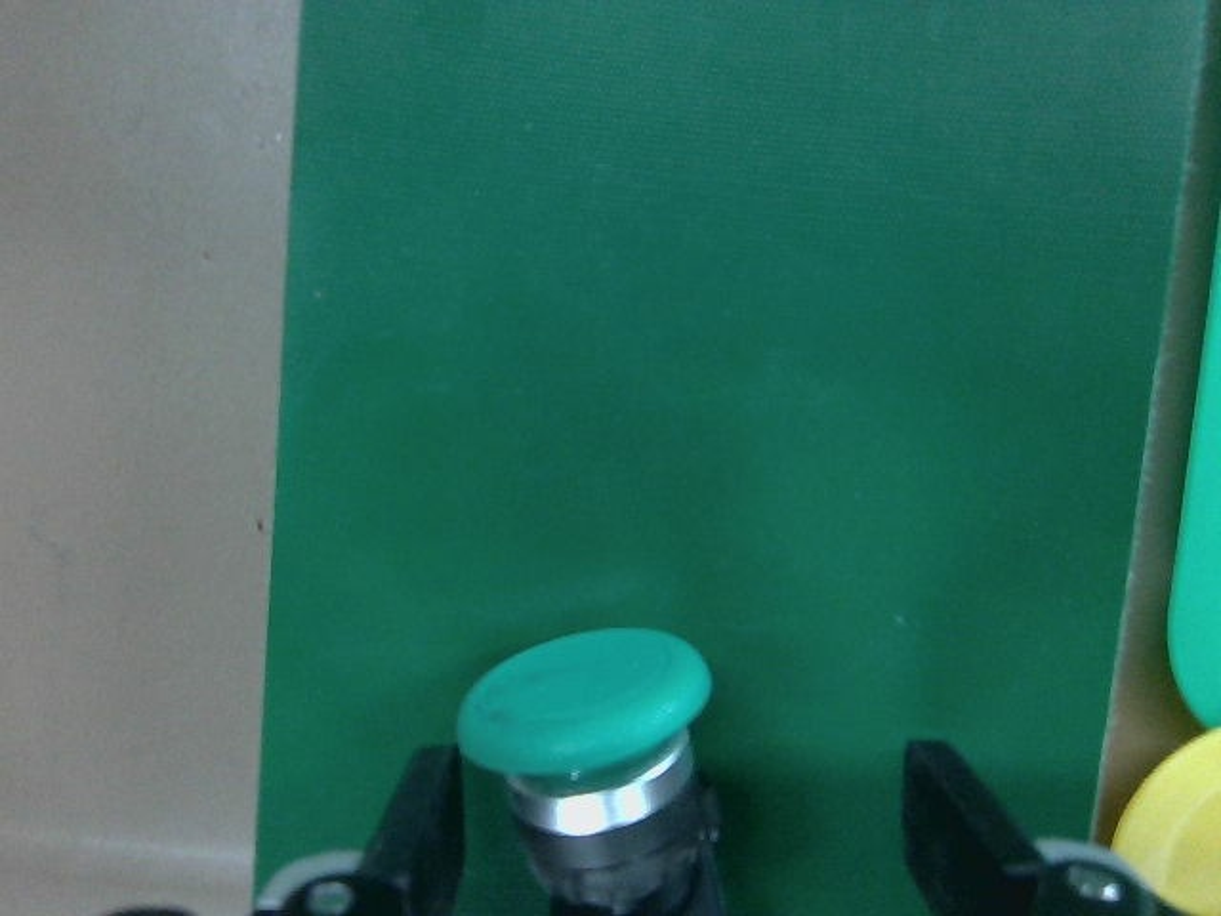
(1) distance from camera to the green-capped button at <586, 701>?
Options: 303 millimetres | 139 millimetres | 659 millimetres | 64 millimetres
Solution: 139 millimetres
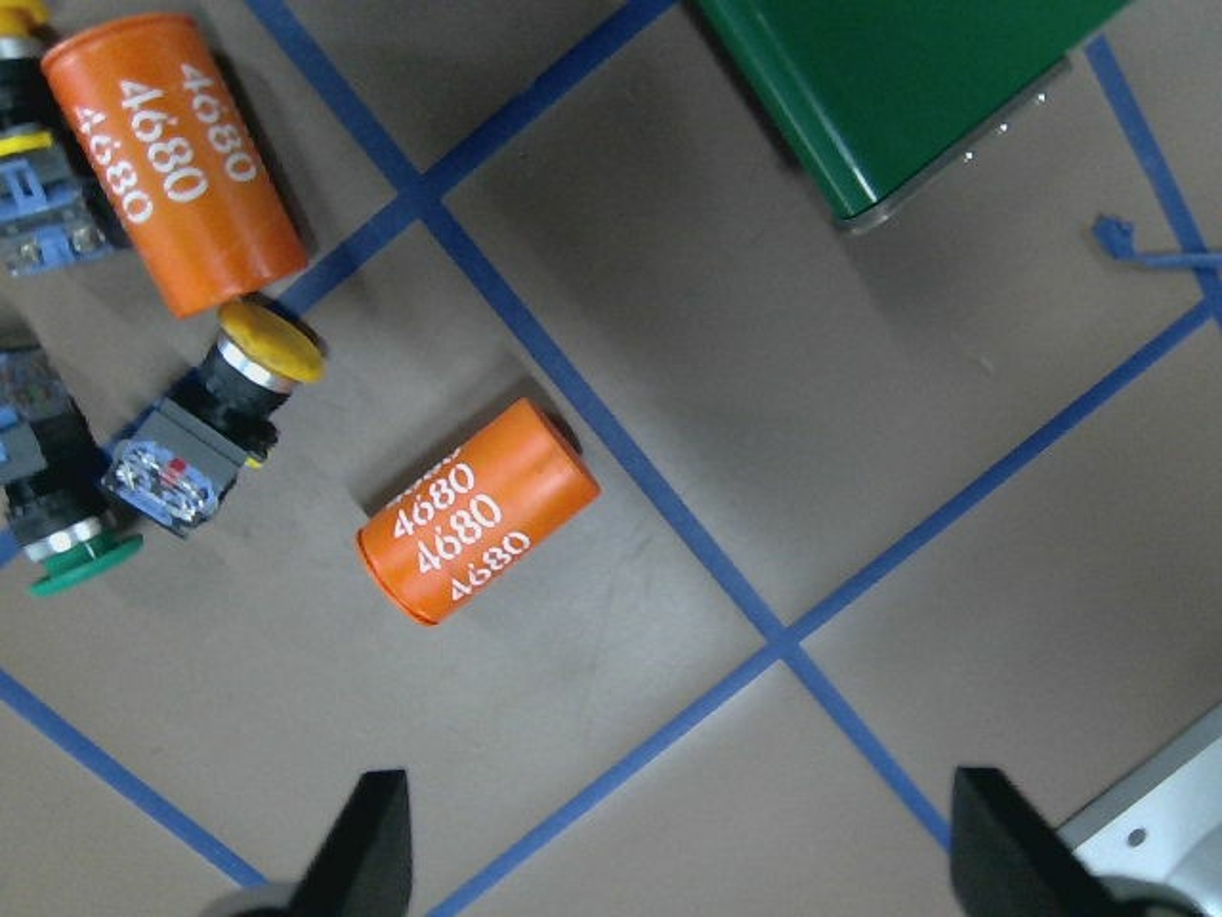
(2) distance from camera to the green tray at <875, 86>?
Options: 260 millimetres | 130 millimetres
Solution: 260 millimetres
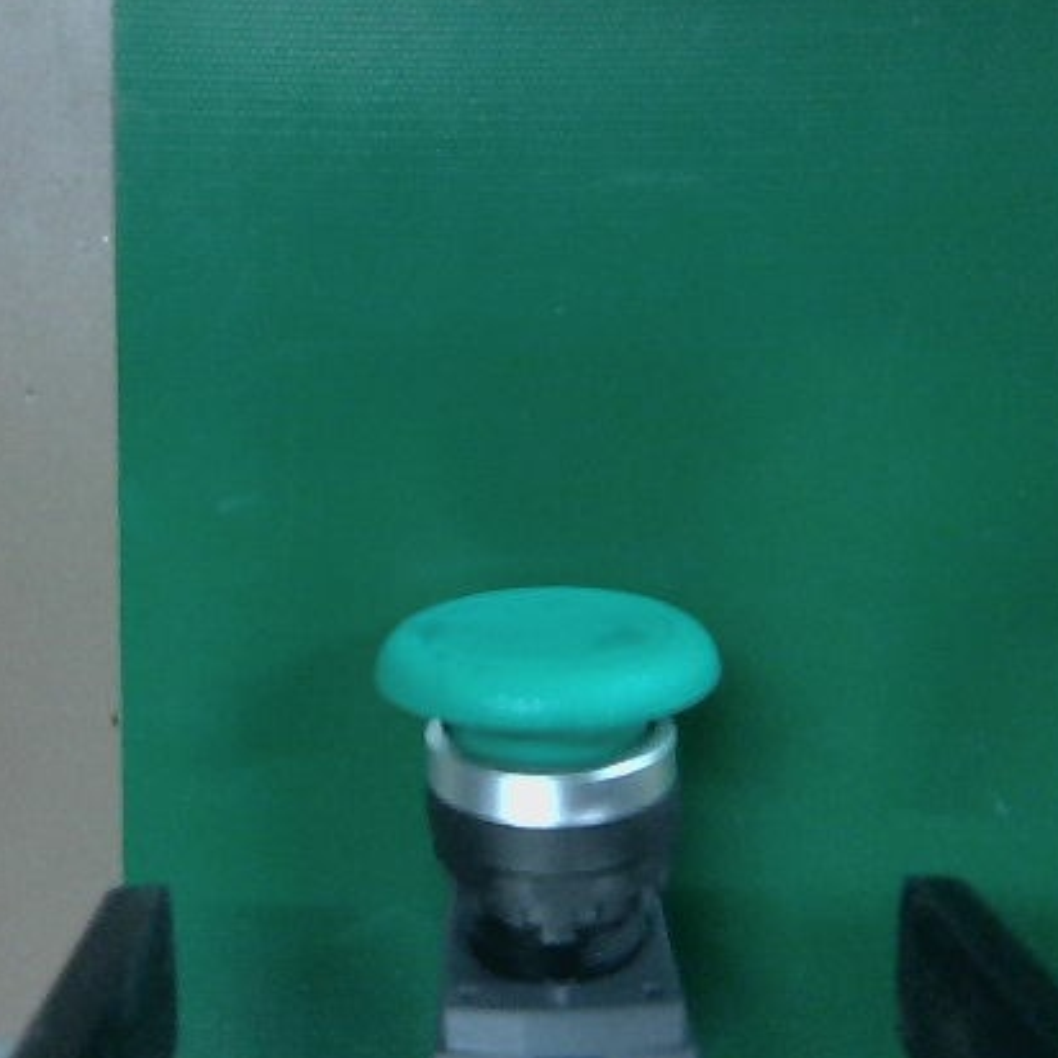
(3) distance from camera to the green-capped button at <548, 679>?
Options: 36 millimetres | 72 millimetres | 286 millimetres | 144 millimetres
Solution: 144 millimetres
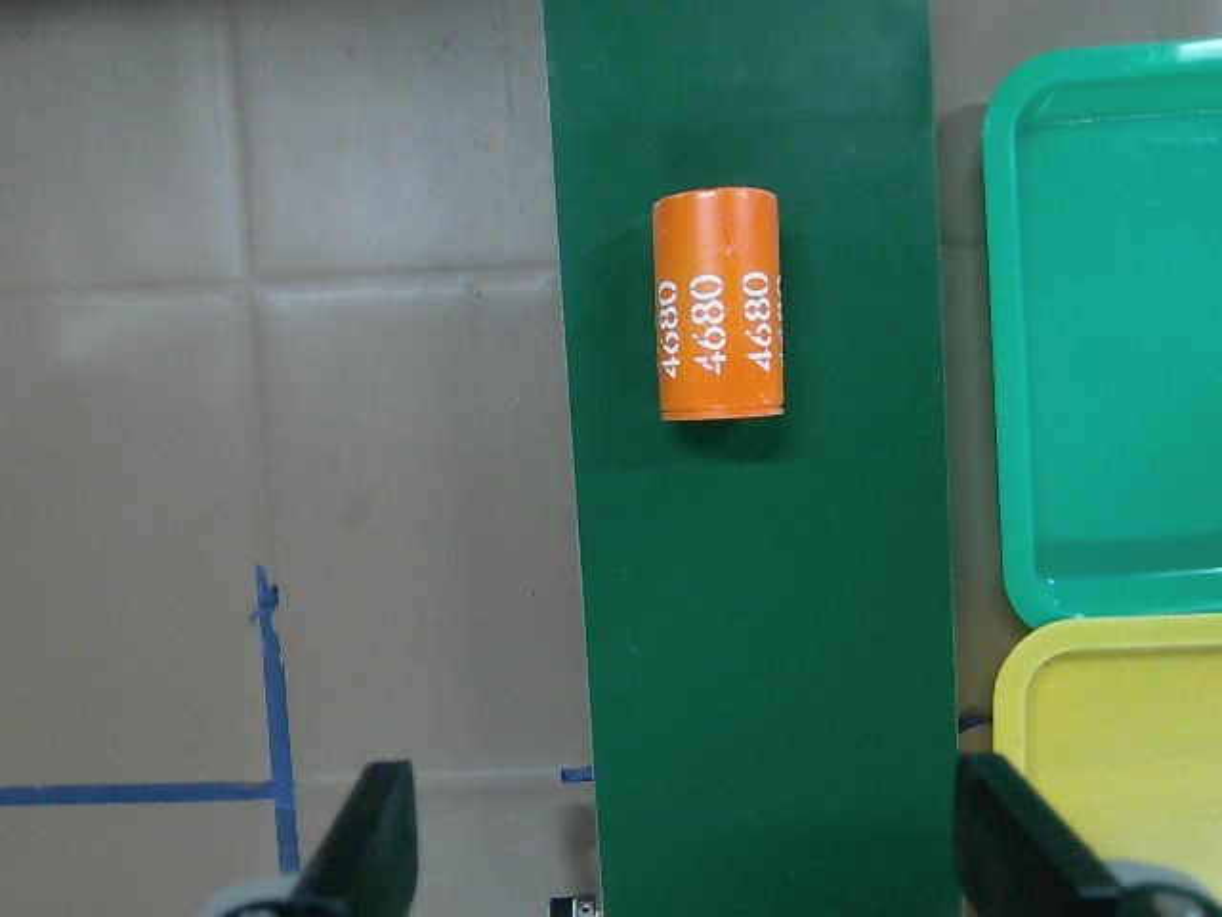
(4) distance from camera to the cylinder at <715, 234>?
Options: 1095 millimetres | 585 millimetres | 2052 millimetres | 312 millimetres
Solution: 312 millimetres
